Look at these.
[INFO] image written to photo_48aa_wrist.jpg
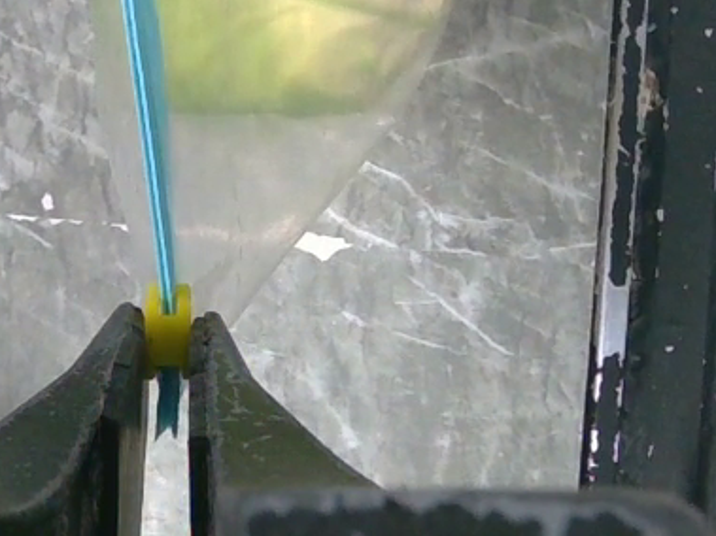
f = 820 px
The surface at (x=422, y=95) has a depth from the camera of 0.370 metres.
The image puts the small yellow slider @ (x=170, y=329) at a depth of 0.129 metres.
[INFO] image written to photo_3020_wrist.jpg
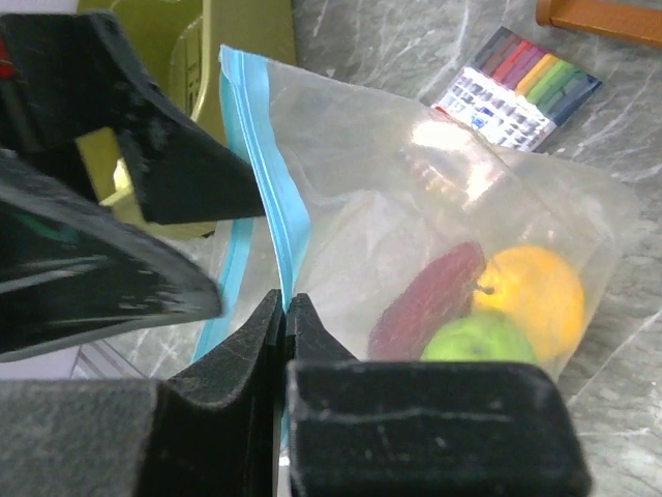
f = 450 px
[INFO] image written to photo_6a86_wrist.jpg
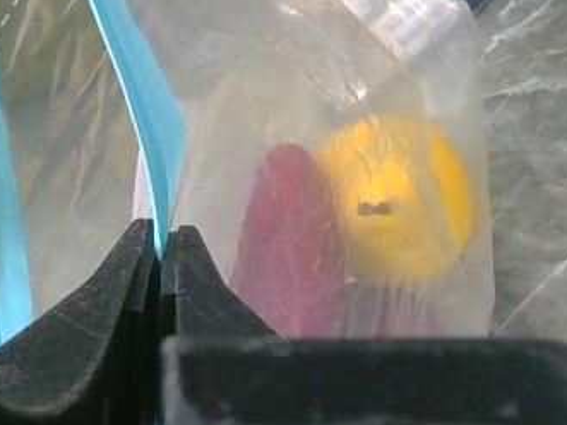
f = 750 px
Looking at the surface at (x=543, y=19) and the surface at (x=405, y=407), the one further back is the surface at (x=543, y=19).
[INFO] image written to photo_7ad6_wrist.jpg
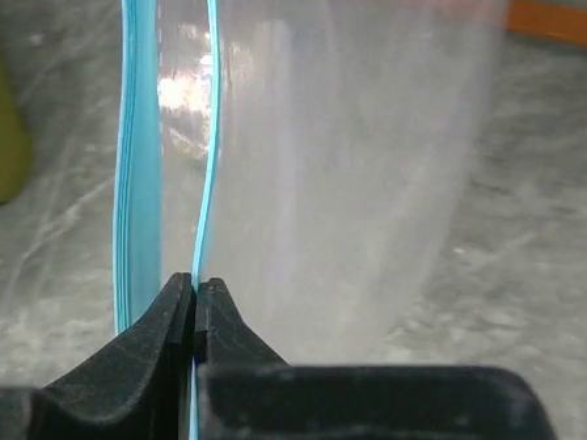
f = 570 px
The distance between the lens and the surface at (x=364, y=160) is 0.425 metres.
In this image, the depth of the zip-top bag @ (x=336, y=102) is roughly 0.435 metres.
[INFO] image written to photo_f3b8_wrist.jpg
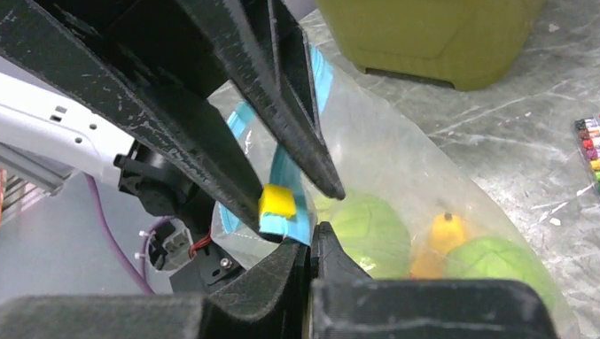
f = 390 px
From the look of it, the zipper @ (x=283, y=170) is 0.135 metres from the camera.
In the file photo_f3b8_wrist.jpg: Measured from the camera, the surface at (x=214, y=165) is 0.121 metres away.
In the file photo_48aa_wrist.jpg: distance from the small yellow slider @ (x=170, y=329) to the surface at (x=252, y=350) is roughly 0.244 metres
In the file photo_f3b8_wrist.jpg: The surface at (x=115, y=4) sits 0.125 metres from the camera.
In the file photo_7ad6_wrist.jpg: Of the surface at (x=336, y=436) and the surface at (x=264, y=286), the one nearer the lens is the surface at (x=336, y=436).
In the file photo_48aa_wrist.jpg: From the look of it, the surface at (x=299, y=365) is 0.368 metres from the camera.
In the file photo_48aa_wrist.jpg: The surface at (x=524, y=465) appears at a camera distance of 0.357 metres.
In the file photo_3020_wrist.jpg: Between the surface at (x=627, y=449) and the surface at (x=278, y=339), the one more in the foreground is the surface at (x=278, y=339).
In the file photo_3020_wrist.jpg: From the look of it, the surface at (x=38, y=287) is 0.133 metres from the camera.
